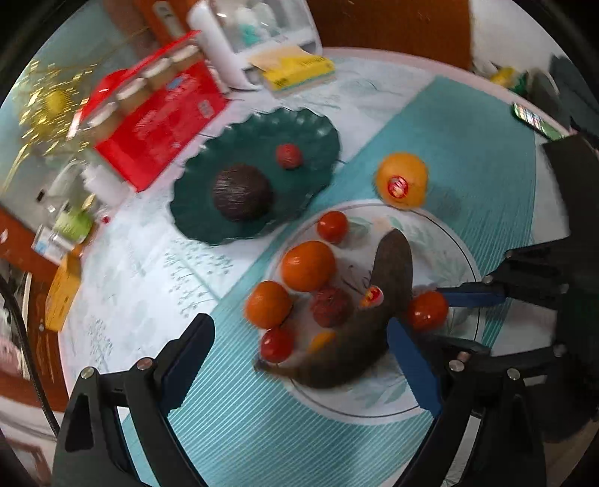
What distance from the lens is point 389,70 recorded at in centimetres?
35.3

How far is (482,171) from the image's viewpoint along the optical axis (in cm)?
20.0

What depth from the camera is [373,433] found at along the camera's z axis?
13.2 centimetres

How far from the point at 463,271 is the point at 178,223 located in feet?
1.03

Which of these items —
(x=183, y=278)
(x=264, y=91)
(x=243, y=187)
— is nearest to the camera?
(x=243, y=187)

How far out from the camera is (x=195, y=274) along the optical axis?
0.808ft

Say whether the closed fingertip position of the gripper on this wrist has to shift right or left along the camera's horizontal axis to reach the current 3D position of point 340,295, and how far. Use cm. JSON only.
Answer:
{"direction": "right", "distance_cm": 3.2}

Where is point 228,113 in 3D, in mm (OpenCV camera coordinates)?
(-154, -308, 423)

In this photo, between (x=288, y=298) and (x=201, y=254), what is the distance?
135 mm

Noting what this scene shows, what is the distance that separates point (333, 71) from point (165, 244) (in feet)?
1.46

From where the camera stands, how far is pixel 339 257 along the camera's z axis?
8.17 inches

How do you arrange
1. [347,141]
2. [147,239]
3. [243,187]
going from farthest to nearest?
[147,239] → [347,141] → [243,187]

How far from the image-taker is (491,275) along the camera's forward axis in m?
0.12

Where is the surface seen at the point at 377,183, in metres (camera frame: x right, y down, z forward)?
(0.075, -0.067, 0.203)

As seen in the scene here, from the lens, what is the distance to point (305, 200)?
215 mm

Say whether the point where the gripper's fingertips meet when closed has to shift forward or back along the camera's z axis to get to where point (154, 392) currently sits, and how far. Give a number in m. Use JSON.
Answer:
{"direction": "back", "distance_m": 0.073}

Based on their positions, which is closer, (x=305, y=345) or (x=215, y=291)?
(x=305, y=345)

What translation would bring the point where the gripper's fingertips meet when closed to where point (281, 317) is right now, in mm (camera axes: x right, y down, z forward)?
(-13, 14, 44)

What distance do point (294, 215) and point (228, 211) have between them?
0.07 metres

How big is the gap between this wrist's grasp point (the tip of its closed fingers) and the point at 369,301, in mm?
48

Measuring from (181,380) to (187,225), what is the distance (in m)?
0.22

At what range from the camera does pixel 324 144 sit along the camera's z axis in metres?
0.26

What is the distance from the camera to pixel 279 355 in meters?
0.17

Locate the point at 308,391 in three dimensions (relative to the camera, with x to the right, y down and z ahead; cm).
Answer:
(0.8, 11.1, 16.2)

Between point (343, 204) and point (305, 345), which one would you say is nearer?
point (305, 345)

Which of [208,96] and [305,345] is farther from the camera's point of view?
[208,96]

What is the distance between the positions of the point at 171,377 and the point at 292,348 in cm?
12.7
